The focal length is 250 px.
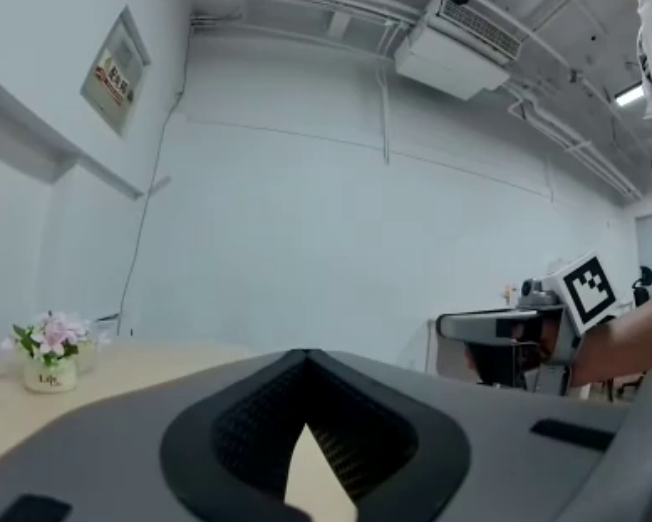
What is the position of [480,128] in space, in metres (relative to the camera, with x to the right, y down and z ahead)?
(1.787, -1.436, 2.411)

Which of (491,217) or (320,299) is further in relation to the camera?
(491,217)

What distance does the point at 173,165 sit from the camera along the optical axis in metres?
1.53

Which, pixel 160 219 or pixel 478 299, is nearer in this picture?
pixel 160 219

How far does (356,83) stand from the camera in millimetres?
1969

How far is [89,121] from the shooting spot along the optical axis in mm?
698

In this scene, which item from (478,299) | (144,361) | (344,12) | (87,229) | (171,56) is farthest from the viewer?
(478,299)

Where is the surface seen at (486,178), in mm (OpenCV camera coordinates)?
(1738, -825, 2393)

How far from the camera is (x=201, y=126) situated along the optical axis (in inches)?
62.83

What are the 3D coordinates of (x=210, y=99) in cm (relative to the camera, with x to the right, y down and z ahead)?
(-90.1, -125.6, 160.7)

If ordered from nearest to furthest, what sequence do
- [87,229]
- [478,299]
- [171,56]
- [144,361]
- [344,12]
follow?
[144,361]
[87,229]
[171,56]
[344,12]
[478,299]

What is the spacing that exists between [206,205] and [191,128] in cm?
63.3

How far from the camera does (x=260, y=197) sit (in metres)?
1.73

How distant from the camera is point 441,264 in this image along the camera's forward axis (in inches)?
84.97

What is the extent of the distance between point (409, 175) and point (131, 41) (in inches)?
88.49

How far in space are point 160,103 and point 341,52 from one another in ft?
5.57

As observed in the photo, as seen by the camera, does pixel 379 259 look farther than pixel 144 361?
Yes

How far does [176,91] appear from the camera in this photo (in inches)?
59.30

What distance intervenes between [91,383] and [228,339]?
3.994 feet

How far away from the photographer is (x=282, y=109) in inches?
70.09

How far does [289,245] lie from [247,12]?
203.4 centimetres

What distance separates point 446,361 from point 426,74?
2.56 metres

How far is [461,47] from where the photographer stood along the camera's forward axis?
1509 mm
